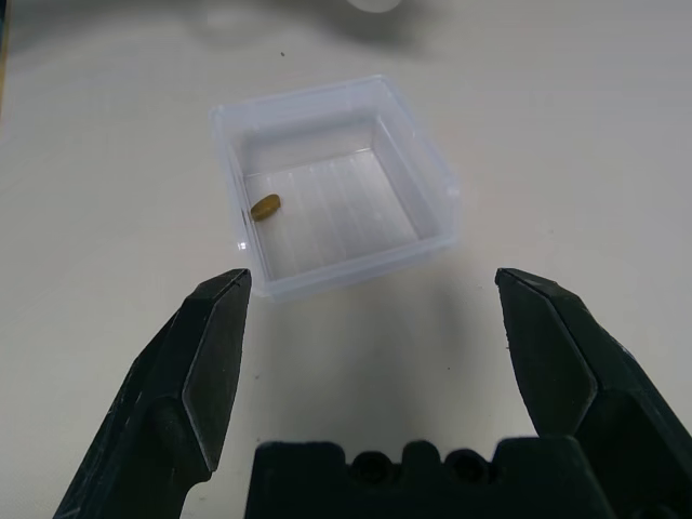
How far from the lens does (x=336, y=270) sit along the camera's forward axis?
207mm

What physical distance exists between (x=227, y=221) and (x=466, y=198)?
5.22 inches

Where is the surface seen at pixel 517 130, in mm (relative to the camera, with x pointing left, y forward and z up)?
(-116, 273, 83)

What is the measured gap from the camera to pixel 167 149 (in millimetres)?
269

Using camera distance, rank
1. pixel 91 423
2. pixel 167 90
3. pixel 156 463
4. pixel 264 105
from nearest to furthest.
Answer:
1. pixel 156 463
2. pixel 91 423
3. pixel 264 105
4. pixel 167 90

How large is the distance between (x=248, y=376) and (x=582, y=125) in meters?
0.26

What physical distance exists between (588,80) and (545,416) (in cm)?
29.9

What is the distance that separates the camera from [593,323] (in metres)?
0.09

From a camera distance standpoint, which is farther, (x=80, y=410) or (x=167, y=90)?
(x=167, y=90)

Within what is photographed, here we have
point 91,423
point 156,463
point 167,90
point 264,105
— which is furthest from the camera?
point 167,90

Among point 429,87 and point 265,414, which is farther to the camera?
point 429,87

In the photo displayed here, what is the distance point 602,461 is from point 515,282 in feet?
0.15

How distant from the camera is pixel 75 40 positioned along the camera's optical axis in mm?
355

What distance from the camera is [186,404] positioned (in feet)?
0.24

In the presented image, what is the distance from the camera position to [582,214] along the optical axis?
230 millimetres

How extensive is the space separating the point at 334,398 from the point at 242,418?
1.49 inches

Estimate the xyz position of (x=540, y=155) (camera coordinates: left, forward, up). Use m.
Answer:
(-0.123, 0.258, 0.063)

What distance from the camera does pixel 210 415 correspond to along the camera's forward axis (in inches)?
3.35

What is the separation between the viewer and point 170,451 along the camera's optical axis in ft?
0.25

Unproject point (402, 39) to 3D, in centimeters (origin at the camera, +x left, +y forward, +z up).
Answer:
(-5.3, 34.3, 17.8)

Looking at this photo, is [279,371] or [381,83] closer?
[279,371]

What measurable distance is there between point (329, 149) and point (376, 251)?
0.264 feet

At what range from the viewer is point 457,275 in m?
0.21
